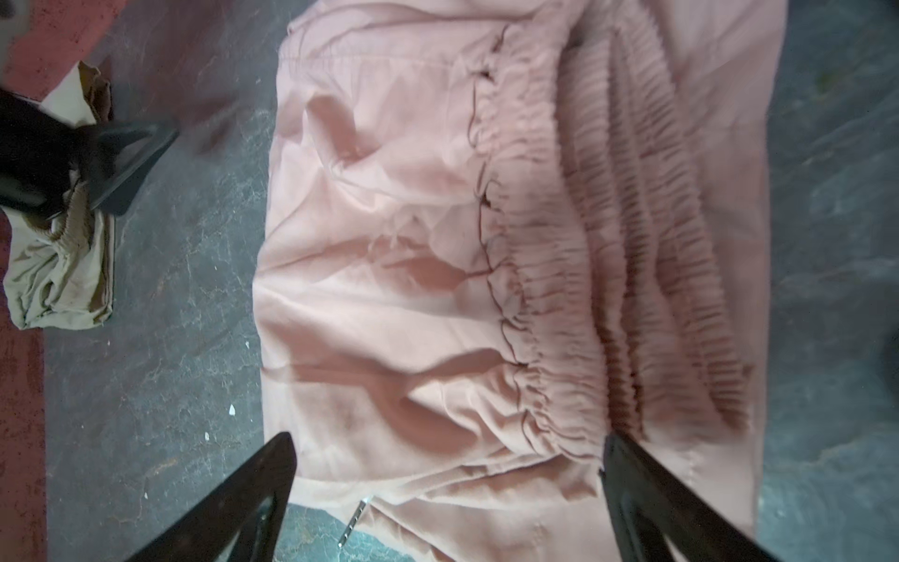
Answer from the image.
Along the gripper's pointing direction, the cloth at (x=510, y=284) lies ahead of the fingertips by 5 centimeters.
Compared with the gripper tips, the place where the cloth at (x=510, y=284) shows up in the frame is higher.
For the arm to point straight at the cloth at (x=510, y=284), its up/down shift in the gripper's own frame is 3 centimeters up.
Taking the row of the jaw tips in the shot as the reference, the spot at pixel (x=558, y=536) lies below it.
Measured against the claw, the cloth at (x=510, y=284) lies right.
